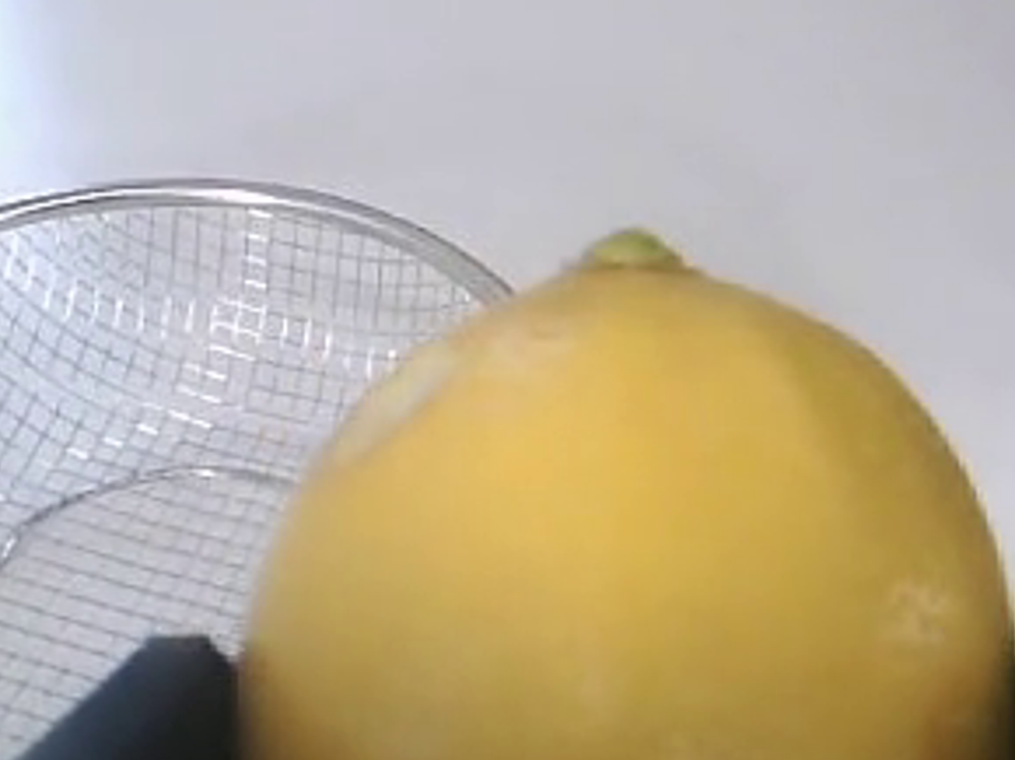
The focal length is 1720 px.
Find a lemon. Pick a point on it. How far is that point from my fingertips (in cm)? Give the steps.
Where the fingertips would meet: at (628, 756), depth ≈ 12.0 cm
Lemon: at (628, 656), depth ≈ 10.0 cm
Forward = object depth − fingertip depth = 10.0 − 12.0 = -2.0 cm
Right of the fingertips ≈ 0.0 cm
Down from the fingertips ≈ -1.1 cm
Straight-line distance = √(forward² + right² + down²) = √((-2.0)² + 0.0² + (-1.1)²) = 2.3 cm
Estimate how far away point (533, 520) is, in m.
0.103
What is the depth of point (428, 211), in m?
0.531
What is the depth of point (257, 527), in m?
0.419
